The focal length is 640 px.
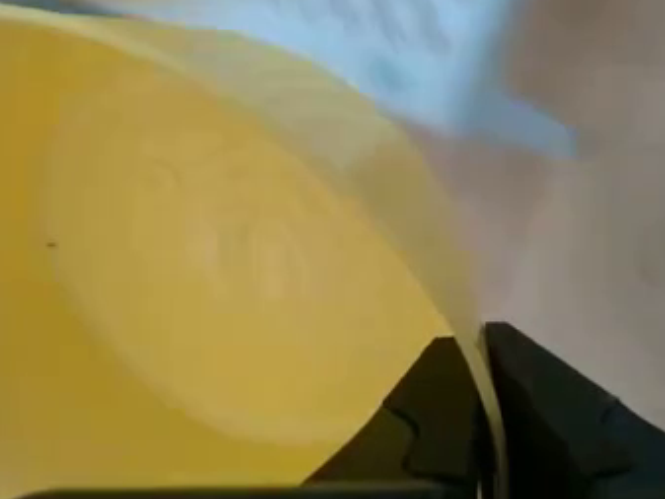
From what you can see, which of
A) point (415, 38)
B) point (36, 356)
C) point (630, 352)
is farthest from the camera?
point (630, 352)

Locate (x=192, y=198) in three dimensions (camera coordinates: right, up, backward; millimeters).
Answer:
(-29, 11, -137)

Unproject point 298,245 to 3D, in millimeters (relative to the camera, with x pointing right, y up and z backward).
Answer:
(-6, 1, -133)

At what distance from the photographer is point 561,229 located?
11.51 inches

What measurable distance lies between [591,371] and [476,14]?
0.193 m

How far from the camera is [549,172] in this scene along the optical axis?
293 millimetres

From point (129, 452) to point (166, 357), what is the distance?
0.071 feet

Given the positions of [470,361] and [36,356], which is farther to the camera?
[36,356]

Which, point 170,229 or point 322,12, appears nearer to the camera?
point 170,229

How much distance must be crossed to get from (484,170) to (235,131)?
0.687 ft

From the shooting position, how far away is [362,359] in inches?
5.40

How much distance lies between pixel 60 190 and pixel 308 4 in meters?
0.092

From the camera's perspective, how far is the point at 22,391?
0.484 feet

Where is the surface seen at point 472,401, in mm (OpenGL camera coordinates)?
(17, -18, -76)

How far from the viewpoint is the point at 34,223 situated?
0.146 meters

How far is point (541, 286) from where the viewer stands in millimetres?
300

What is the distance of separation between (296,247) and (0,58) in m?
0.062

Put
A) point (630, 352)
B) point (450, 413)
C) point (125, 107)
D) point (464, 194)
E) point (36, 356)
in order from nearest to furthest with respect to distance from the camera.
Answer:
1. point (450, 413)
2. point (125, 107)
3. point (36, 356)
4. point (630, 352)
5. point (464, 194)

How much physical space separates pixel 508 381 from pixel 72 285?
109mm

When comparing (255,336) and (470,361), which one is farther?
(255,336)

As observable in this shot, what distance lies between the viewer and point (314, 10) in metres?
0.190

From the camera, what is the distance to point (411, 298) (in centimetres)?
12.6

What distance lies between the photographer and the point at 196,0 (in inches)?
8.63
